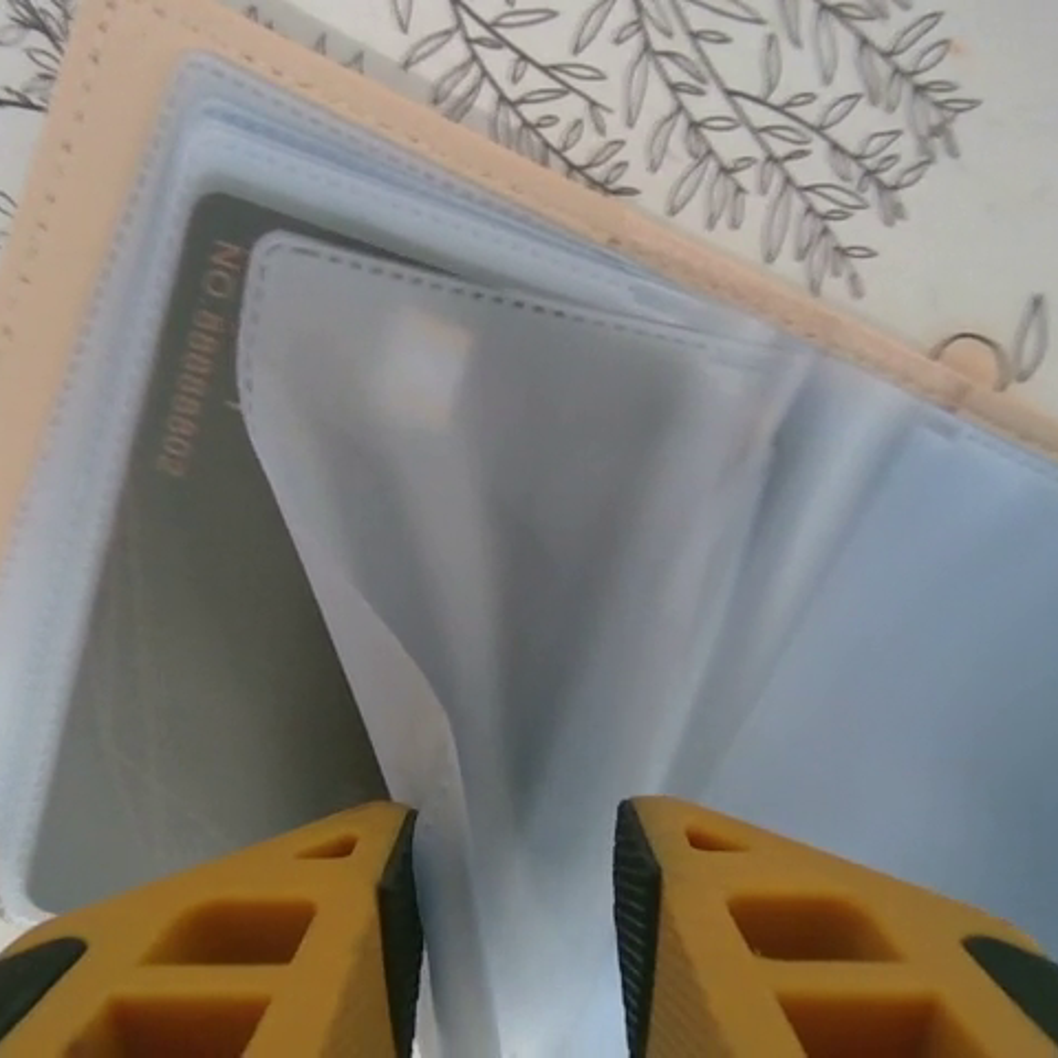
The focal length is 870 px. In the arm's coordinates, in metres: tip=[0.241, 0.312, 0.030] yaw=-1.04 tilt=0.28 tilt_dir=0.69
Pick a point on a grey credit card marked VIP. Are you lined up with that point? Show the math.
Grey credit card marked VIP: at (212, 737)
Where the gripper would land: (526, 773)
Error right in the picture ~ -0.040 m
Error up in the picture ~ 0.005 m
Picture right, in the arm's axes = (cos(yaw), sin(yaw)) = (cos(-1.04), sin(-1.04)) = (0.506, -0.862)
Picture up, in the arm's axes = (-sin(yaw), cos(yaw)) = (0.862, 0.506)
Move = error right * picture right + error up * picture up = -0.040 * (0.506, -0.862) + 0.005 * (0.862, 0.506) = (-0.016, 0.037) m
Goal = tip + move = (0.241, 0.312) + (-0.016, 0.037) = (0.225, 0.349) m
Distance to move = sqrt((-0.016)**2 + 0.037**2) = 0.040 m
Lined up (within 0.02 m)? 0.040 >= 0.02, so no
